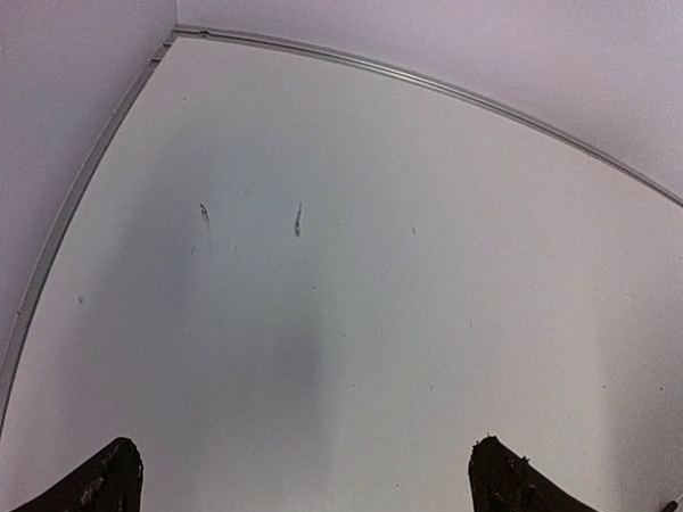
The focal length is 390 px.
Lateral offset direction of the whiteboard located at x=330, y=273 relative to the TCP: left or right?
right
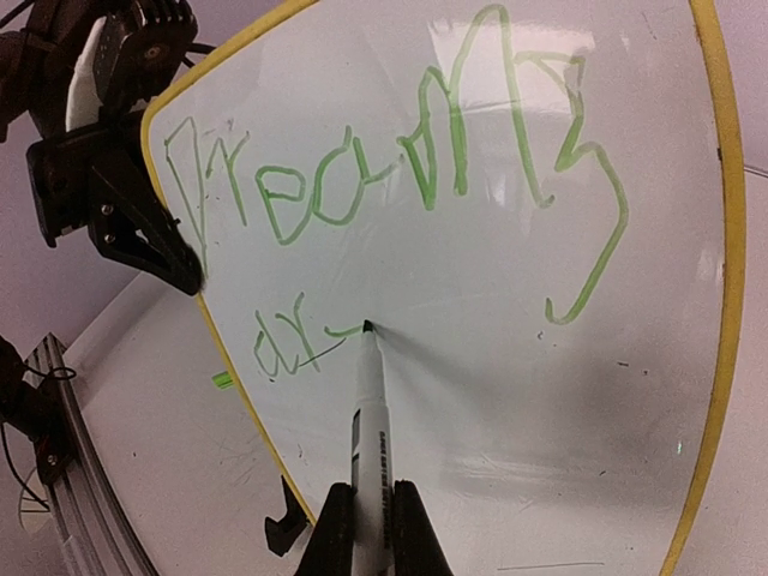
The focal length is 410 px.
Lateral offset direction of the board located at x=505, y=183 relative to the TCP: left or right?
right
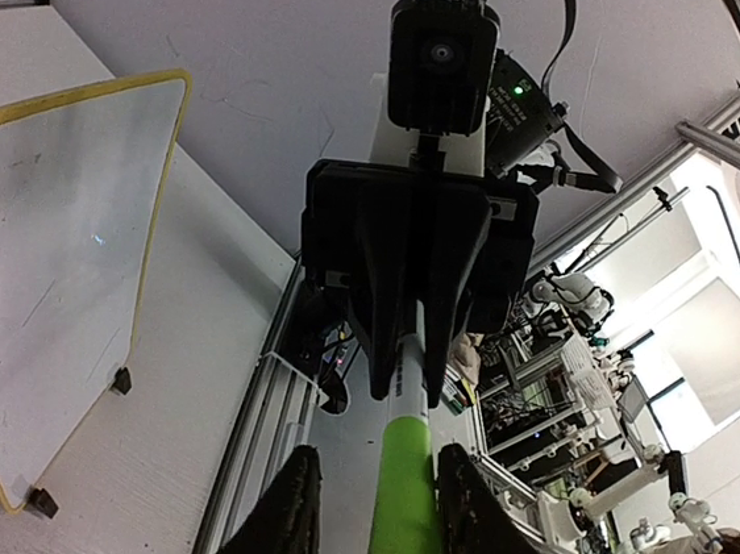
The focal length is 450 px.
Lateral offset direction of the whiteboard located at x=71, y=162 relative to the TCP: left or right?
left
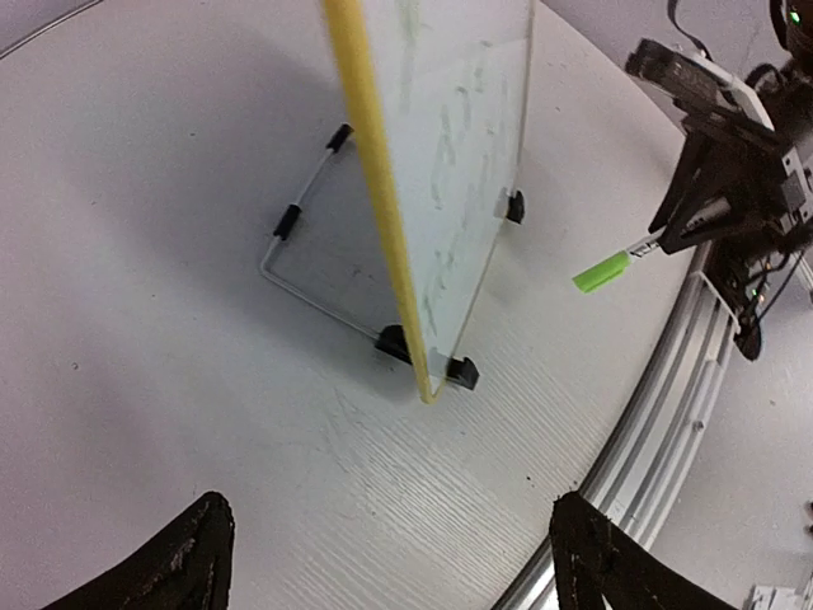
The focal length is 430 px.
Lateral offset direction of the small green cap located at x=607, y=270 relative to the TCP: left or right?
right
